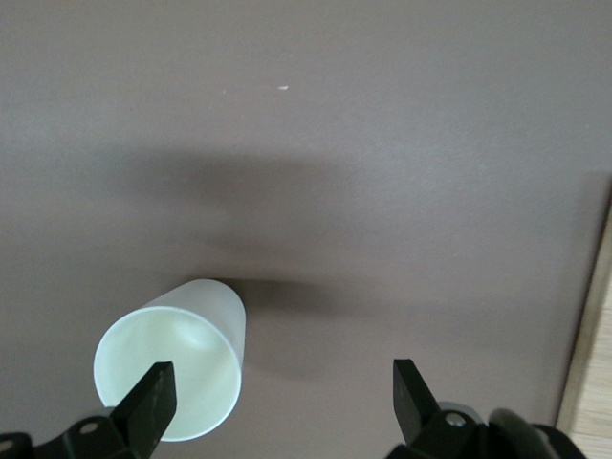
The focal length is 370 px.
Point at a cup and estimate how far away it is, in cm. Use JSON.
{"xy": [192, 327], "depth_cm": 26.5}
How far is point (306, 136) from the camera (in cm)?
24.4
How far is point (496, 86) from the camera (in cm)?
23.5
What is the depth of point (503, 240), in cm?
25.0
